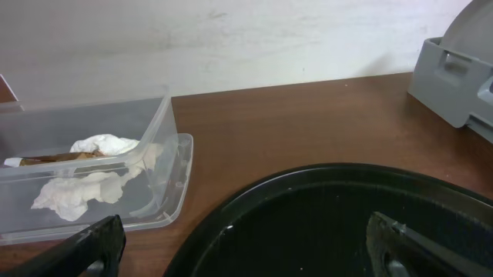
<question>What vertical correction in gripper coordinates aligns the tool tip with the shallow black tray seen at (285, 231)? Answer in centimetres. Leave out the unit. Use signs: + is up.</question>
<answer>-13.8</answer>
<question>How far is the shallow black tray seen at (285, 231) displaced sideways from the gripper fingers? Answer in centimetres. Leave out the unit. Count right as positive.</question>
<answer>+4.2</answer>
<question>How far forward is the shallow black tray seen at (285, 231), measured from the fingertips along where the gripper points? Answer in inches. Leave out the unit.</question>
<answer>5.1</answer>
